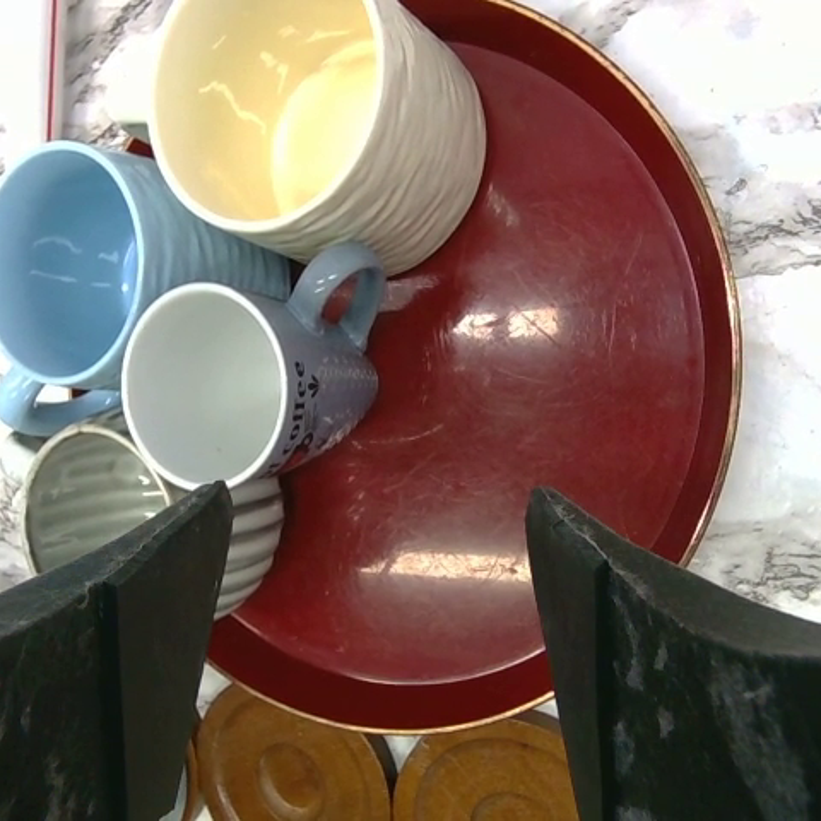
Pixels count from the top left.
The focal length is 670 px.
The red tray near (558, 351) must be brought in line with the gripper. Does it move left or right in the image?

Left

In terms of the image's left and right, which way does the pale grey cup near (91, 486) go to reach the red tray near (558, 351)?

Right

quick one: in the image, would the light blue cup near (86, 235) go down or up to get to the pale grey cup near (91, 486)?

Down

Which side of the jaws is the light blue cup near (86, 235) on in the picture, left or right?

Left

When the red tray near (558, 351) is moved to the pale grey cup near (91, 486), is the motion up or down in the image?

Down

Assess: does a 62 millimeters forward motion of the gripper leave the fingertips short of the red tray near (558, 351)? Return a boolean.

True

